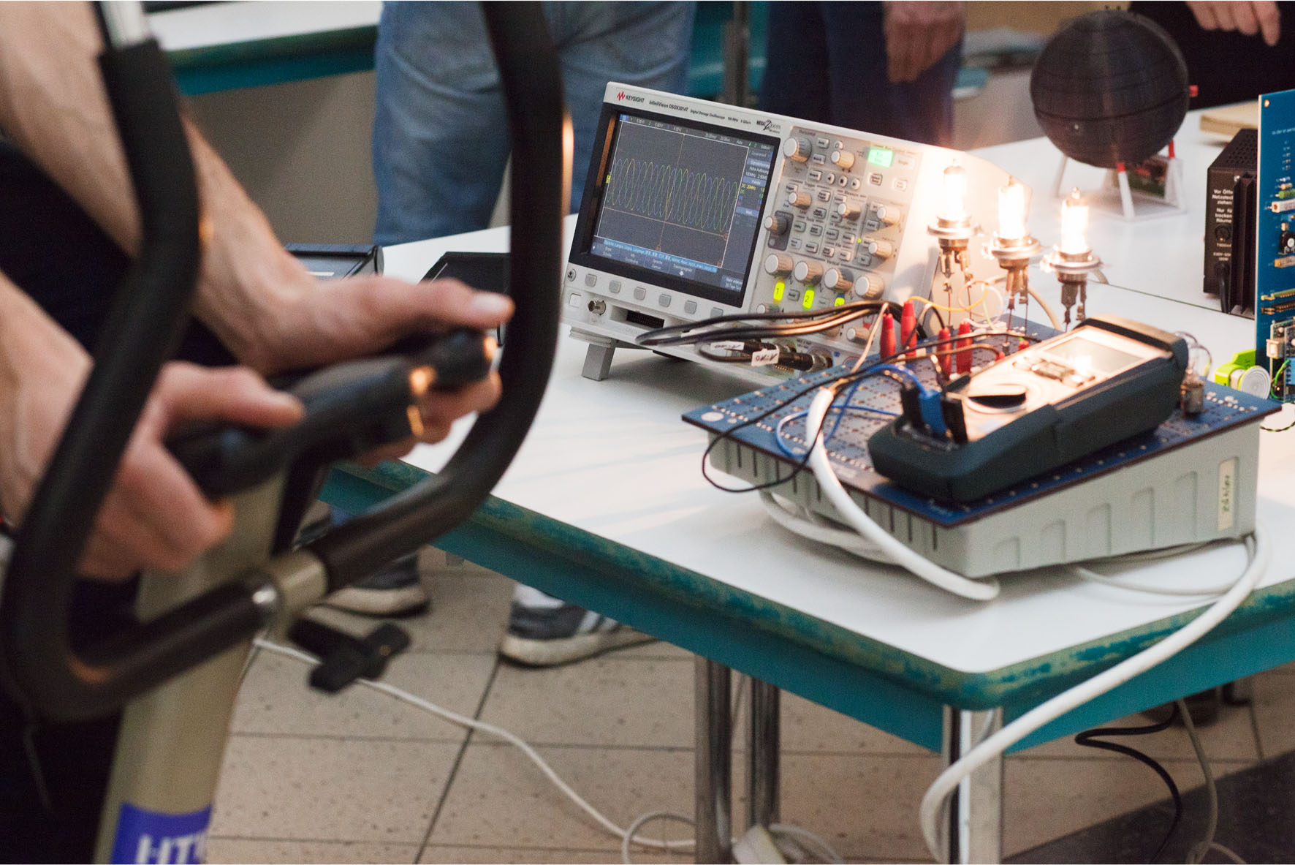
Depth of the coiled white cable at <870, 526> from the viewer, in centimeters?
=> 138.2
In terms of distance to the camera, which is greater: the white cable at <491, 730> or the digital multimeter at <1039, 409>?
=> white cable
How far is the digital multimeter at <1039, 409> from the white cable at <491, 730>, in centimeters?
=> 136.0
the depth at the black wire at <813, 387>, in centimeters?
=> 153.9
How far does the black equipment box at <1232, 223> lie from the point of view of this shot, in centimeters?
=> 193.9
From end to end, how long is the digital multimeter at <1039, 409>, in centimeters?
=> 22.0
